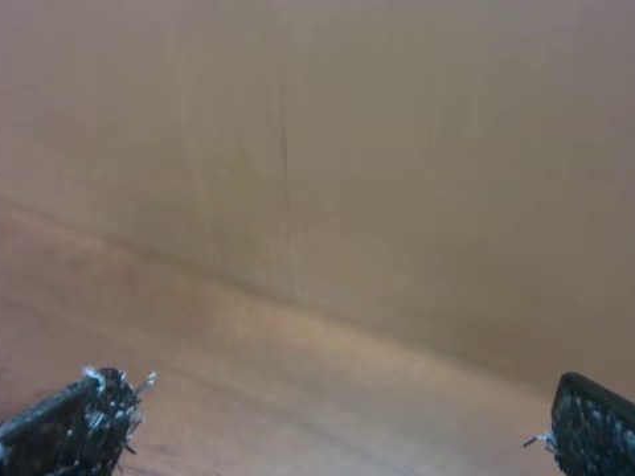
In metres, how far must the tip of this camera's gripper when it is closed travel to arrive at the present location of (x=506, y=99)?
0.345

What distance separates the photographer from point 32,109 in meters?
0.672

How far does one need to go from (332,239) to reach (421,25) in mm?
278

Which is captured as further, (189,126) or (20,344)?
(20,344)

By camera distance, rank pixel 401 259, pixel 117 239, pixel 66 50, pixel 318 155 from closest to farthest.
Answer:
1. pixel 318 155
2. pixel 401 259
3. pixel 66 50
4. pixel 117 239

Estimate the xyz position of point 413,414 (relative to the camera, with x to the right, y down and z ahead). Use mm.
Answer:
(123, 226, 541)

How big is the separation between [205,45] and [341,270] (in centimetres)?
31.5

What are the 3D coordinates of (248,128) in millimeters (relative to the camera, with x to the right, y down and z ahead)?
(-80, -127, 507)

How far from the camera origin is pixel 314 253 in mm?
586

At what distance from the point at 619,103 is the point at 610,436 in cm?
34.5

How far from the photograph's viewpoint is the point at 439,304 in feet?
1.772

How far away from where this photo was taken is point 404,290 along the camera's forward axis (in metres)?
0.553

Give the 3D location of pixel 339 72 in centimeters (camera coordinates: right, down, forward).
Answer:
(2.2, -16.1, 41.4)

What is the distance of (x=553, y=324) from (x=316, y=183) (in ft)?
1.056

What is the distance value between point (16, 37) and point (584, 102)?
684mm

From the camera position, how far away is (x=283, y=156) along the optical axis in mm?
508

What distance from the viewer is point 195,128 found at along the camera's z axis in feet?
1.786

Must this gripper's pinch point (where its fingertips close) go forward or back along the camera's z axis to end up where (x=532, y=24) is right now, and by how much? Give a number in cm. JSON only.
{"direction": "forward", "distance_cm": 22.4}

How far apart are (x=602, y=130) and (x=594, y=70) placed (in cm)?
5.1

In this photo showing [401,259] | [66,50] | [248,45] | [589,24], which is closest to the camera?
[589,24]

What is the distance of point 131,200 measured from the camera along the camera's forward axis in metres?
0.701

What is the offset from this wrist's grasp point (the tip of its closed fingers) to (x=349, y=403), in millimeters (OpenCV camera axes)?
(37, 181, 461)

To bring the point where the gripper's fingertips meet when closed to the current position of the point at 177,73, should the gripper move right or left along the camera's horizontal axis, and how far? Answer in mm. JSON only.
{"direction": "left", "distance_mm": 166}

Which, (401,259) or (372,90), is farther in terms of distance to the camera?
(401,259)

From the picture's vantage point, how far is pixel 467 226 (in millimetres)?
453

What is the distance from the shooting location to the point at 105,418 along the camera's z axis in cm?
8.7

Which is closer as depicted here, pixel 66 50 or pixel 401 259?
pixel 401 259
